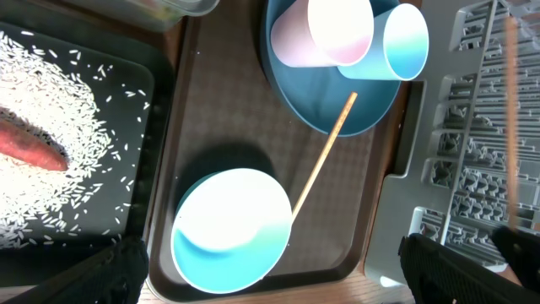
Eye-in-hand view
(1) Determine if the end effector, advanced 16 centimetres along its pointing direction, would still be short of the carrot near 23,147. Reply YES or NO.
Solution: NO
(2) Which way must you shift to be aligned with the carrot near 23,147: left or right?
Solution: Left
